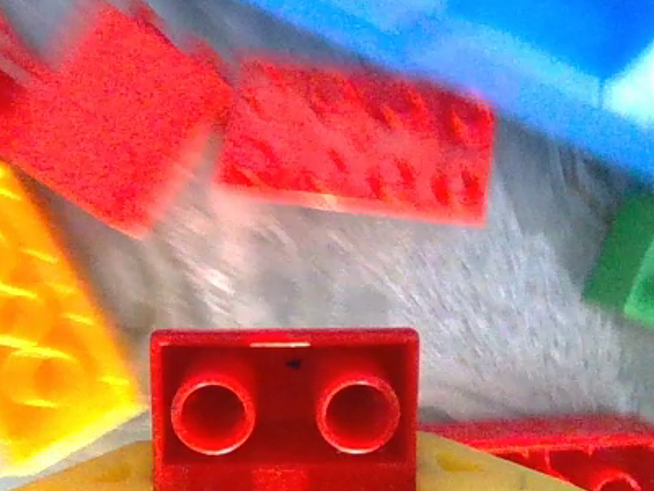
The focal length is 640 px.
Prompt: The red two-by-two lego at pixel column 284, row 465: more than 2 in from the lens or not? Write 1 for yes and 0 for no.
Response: 1

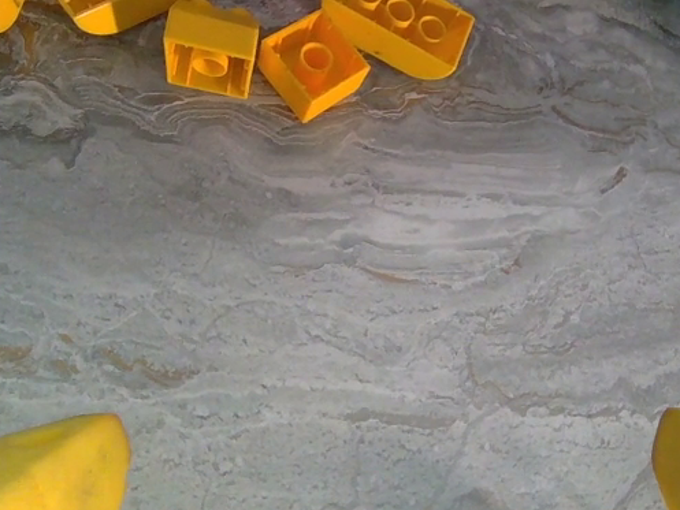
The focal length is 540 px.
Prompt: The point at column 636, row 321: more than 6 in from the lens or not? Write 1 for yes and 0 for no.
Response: 1

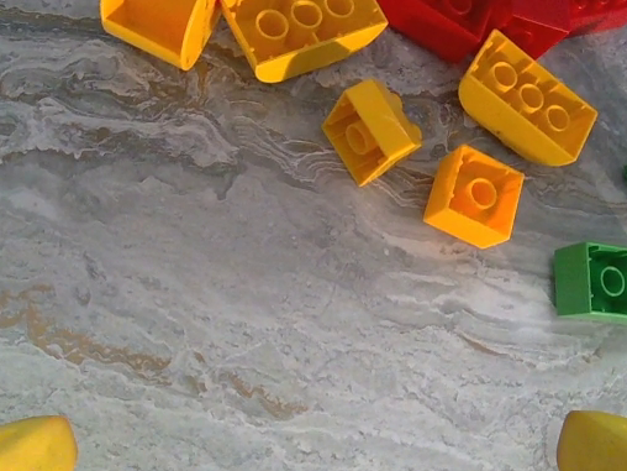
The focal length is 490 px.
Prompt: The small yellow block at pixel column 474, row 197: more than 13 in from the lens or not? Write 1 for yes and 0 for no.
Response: 0

